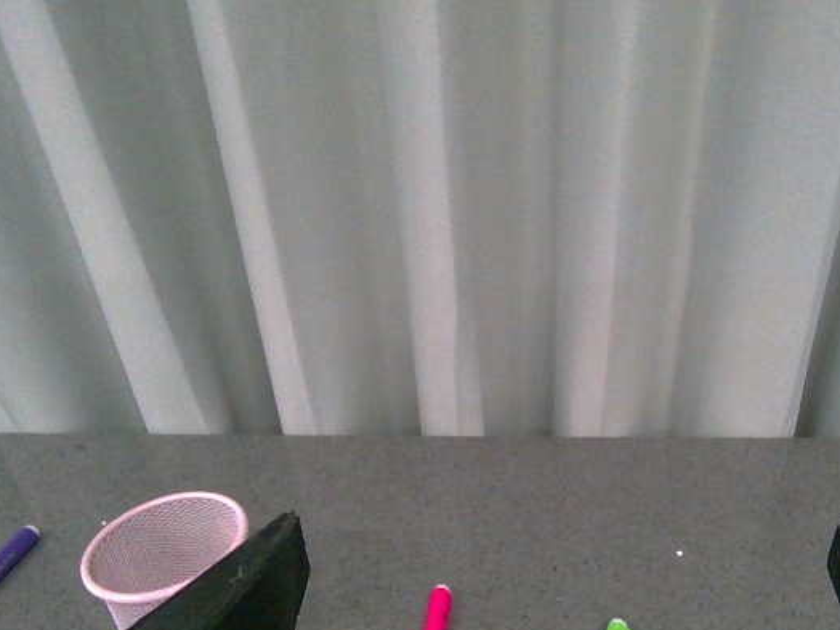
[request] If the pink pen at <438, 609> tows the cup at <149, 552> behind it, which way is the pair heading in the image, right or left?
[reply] right
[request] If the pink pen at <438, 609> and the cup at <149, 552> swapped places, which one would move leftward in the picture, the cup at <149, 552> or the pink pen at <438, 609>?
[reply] the pink pen
